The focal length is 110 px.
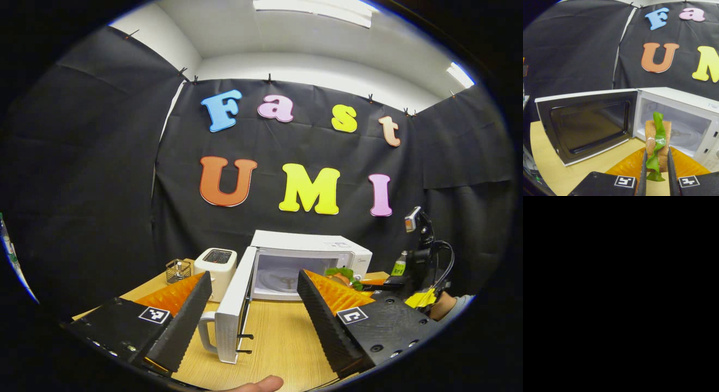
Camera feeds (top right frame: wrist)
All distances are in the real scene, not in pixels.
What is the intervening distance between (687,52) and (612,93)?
634 mm

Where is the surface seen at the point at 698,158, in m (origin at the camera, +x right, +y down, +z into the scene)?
(0.254, 0.246, 0.252)

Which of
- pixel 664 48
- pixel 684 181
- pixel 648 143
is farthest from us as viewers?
pixel 664 48

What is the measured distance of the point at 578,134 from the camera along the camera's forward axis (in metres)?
0.311

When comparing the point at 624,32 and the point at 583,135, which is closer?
the point at 583,135

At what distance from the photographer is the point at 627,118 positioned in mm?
443

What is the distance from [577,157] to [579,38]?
1131 mm

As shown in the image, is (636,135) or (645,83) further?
(645,83)

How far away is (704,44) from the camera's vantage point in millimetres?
505

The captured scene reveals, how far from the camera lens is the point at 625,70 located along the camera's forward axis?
0.980 meters

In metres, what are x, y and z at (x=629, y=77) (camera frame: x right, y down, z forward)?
(0.073, -0.214, 0.961)

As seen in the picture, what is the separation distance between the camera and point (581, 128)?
12.43 inches

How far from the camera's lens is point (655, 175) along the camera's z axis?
0.095 m

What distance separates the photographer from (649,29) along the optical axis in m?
0.778

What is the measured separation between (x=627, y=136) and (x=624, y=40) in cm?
100.7

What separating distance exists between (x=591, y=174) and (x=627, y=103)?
1.181 feet

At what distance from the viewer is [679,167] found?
7.2 cm

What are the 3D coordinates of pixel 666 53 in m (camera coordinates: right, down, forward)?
(0.318, -0.388, 0.706)

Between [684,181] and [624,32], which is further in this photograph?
[624,32]

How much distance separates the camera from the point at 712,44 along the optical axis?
0.457 meters

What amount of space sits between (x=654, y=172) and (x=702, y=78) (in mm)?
693

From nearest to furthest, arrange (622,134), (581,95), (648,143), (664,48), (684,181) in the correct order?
(684,181) → (648,143) → (581,95) → (622,134) → (664,48)

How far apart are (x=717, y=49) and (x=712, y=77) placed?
0.814 ft
